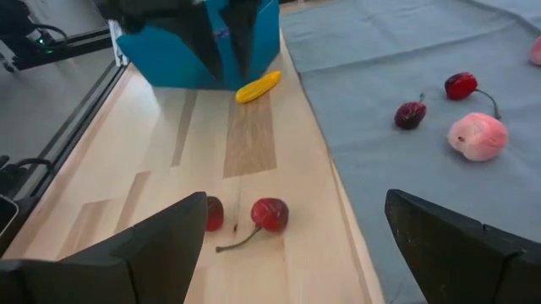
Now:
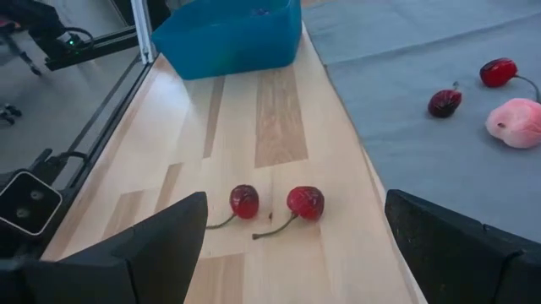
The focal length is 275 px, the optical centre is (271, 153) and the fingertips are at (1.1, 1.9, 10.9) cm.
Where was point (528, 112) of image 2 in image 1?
[485, 127]
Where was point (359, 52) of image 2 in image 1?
[333, 61]
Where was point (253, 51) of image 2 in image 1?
[226, 59]
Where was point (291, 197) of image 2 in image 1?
[255, 209]
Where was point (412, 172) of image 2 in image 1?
[377, 184]
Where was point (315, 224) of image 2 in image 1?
[279, 236]
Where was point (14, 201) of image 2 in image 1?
out of view
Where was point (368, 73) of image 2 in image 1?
[341, 83]
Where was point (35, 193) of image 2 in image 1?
out of view
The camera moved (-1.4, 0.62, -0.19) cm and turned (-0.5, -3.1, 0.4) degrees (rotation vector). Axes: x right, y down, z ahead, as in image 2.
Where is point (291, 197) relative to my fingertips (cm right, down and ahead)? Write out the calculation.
Same point in image 1: (255, 209)
Lens distortion: small
Without the rotation = (255, 209) rotated by (0.5, 3.1, -0.4) degrees = (270, 206)
Shift in x = 270 - 291 = -21 px
Pixels from centre = 270 - 271 = -1 px
Depth = (focal length · move right - pixels from centre · move ahead) / shift = (275 · (-1.4) - (-1) · (-0.19)) / (-21) = (-385 - 0.19) / (-21) = -385.19 / (-21) = 18.3 cm
Right of the camera = (x - centre x) · depth / focal length = (291 - 271) · 18.3 / 275 = 1.3 cm
Down from the camera = (y - centre y) · depth / focal length = (197 - 153) · 18.3 / 275 = 2.9 cm
From the fingertips = (right, down, depth) - fingertips = (1.3, 2.9, 18.3) - (1.1, 1.9, 10.9) = (0.2, 1.0, 7.4) cm
Would the fingertips close on that exact spot? no
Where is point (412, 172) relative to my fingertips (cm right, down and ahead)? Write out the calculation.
Same point in image 1: (377, 184)
Lens distortion: small, but there's too little parallax to triangulate reliably
Estimated depth ≈ 19.2 cm
Right of the camera ≈ 10.0 cm
Down from the camera ≈ 1.4 cm
From the fingertips = (right, down, depth) - fingertips = (10.0, 1.4, 19.2) - (1.1, 1.9, 10.9) = (8.9, -0.5, 8.3) cm
Would the fingertips close on that exact spot? no
